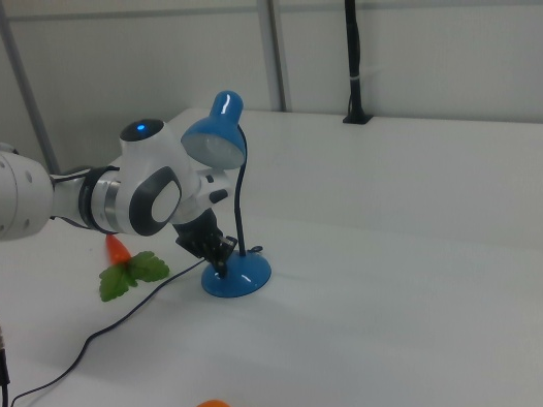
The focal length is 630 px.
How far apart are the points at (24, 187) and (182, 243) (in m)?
0.470
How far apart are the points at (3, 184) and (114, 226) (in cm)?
25.9
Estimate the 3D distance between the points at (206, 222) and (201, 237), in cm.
2.8
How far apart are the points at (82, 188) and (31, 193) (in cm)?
23.0
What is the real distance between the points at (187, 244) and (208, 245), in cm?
6.6
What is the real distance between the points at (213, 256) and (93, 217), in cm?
26.5
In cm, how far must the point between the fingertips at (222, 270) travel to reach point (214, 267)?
2.5
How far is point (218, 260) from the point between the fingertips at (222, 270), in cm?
5.0
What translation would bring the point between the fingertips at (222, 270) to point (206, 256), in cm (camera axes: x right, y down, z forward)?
-2.5, -2.7, -4.3
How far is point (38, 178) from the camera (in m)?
0.744
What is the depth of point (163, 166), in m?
0.959
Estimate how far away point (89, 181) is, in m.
0.960
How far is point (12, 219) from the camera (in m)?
0.723
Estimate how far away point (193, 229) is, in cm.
108.1
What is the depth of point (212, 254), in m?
1.153
